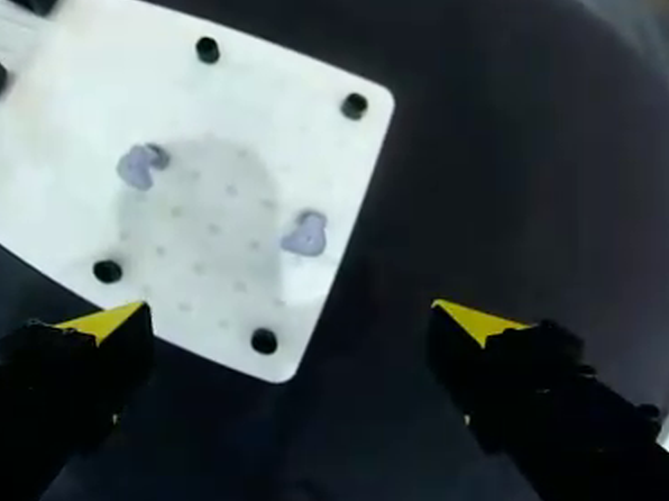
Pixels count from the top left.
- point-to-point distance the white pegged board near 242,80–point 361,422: 18.7 cm.
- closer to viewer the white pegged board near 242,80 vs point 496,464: The white pegged board near 242,80.
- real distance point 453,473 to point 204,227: 20.4 cm.
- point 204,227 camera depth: 16.9 cm.
